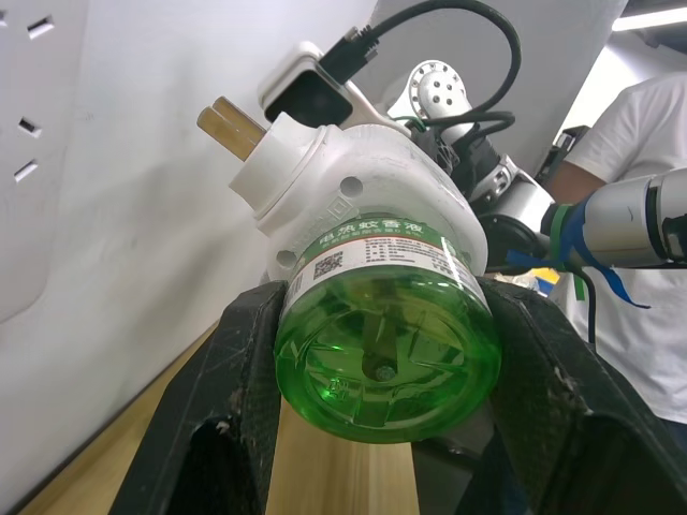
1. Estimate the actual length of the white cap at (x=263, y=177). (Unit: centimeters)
2.5 centimeters.
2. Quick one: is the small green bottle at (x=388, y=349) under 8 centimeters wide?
Yep.
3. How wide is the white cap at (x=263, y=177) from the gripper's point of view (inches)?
0.5 inches.
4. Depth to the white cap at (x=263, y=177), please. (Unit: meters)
0.109 meters.
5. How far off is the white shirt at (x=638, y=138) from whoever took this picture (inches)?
32.1 inches.
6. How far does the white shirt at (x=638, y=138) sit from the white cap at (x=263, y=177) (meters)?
0.945 meters.
